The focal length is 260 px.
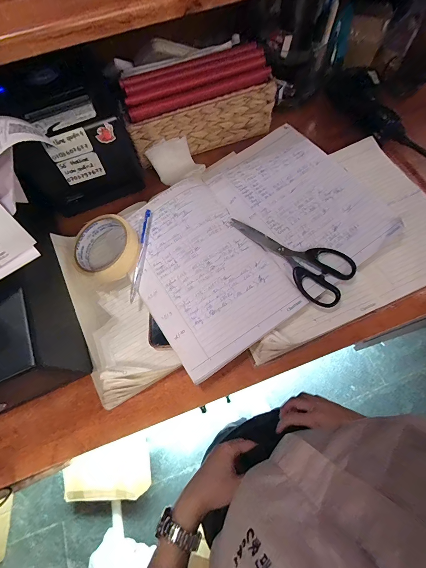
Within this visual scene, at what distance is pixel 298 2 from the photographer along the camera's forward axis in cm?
37.0

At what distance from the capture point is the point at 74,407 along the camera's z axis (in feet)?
1.045

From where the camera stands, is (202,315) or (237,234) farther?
(237,234)

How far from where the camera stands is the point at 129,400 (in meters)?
0.320

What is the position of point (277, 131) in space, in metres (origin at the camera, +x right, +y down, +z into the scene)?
(0.103, -0.242, 0.419)

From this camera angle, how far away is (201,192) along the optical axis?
39.1 cm

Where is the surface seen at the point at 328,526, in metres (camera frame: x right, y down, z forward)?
(0.077, 0.161, 0.176)

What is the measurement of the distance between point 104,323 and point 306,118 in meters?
0.488

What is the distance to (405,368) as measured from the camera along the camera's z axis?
118.5cm

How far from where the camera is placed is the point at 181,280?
1.126 ft

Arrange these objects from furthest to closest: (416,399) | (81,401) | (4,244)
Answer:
(416,399) → (81,401) → (4,244)

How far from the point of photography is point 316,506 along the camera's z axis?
7.78 inches

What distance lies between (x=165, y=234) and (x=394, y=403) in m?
1.312

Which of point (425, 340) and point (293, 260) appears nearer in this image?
point (293, 260)

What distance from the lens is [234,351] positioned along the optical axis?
0.314 metres

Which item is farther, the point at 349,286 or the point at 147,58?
the point at 147,58

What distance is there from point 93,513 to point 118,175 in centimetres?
130.8

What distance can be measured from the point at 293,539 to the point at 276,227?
12.52 inches

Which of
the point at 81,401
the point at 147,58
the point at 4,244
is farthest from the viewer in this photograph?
the point at 147,58

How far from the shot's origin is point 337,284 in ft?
1.130

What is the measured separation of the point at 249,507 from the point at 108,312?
265 millimetres

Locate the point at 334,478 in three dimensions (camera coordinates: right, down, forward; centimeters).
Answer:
(9.6, 15.3, 20.9)

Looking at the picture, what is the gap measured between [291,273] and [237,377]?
0.487 ft
